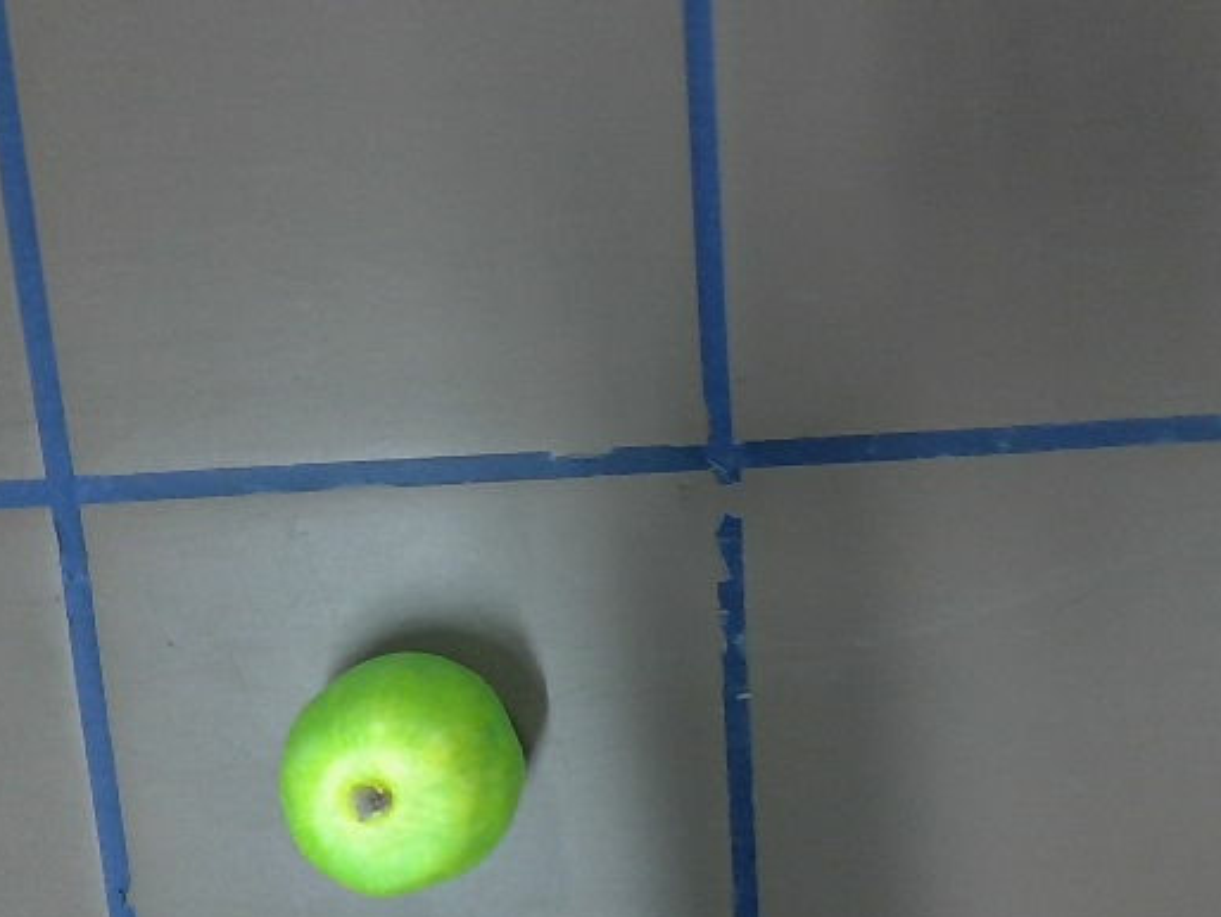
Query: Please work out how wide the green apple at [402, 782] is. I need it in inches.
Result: 3.1 in
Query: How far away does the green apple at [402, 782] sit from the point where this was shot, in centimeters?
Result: Somewhere near 35.4 cm.
